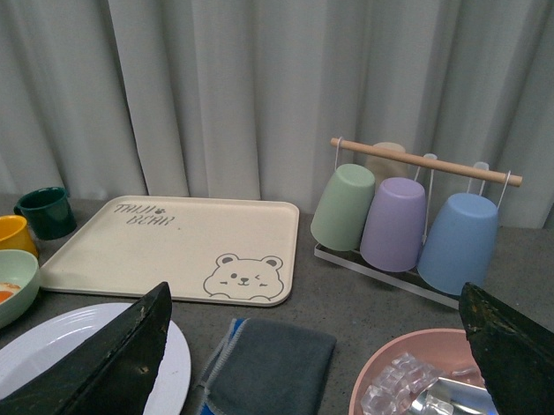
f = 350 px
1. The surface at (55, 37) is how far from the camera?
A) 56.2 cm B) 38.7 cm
A
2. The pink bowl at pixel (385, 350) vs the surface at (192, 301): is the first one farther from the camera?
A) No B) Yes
A
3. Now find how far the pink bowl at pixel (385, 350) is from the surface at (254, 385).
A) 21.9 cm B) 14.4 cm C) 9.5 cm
B
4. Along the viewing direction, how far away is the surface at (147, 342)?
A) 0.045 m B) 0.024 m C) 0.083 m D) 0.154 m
C
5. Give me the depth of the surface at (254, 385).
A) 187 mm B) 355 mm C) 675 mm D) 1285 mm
B
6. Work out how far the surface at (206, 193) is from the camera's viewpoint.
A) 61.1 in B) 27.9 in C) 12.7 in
B
